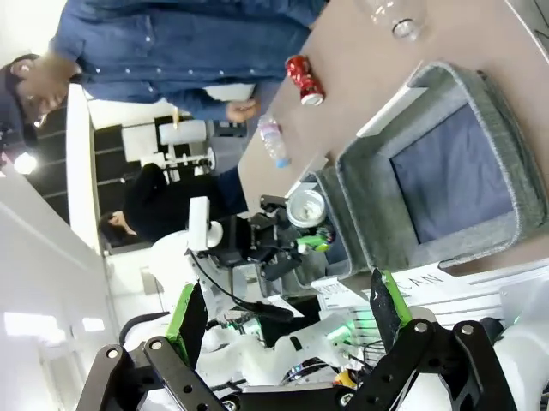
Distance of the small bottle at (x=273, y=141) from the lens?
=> 35.3 in
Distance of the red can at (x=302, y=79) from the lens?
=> 26.7 in
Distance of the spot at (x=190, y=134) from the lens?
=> 218.7 in
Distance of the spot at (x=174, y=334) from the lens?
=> 4.2 in
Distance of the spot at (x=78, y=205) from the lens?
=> 198.1 in
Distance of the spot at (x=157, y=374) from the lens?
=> 3.5 in
